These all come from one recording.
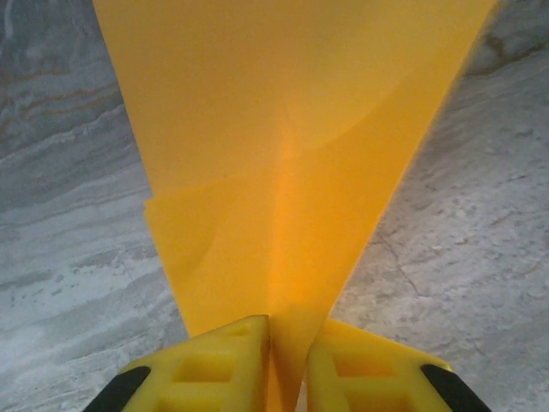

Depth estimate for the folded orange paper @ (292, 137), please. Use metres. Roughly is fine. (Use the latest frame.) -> approx. 0.09m
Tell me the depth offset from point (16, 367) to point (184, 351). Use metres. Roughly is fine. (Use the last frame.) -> approx. -0.03m
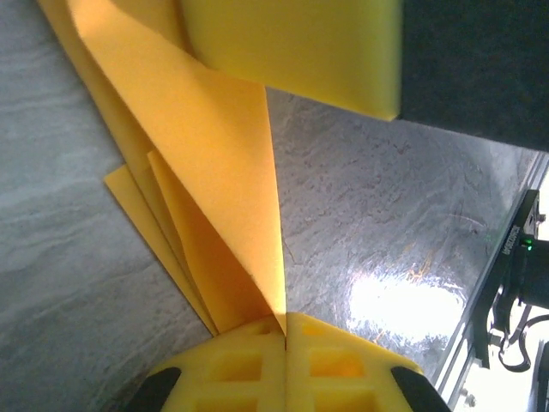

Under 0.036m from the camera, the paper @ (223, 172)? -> no
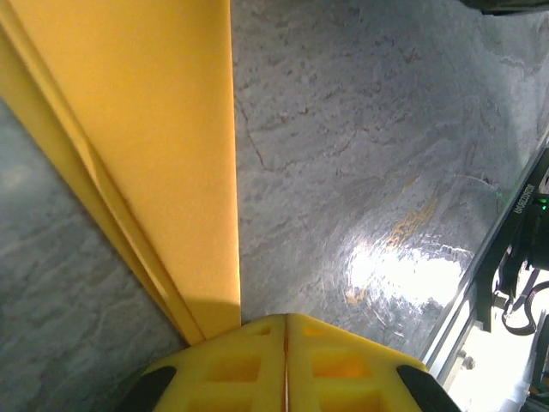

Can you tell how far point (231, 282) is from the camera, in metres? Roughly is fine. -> approx. 0.08m
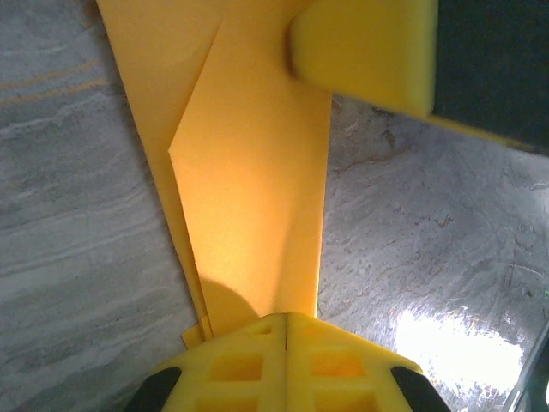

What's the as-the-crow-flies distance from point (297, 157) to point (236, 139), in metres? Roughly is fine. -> approx. 0.02m
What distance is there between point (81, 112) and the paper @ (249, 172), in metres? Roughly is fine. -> approx. 0.04m
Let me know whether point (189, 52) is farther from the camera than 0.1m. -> no
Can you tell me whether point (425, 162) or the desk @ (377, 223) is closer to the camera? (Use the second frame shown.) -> the desk @ (377, 223)
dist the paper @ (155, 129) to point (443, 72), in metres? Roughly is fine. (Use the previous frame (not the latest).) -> approx. 0.13m
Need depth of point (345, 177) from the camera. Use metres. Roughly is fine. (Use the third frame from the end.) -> approx. 0.12m
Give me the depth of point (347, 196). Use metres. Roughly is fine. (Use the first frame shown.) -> approx. 0.09m
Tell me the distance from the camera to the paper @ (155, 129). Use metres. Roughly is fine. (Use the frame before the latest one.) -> approx. 0.06m
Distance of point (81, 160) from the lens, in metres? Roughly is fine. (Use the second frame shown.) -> approx. 0.06m
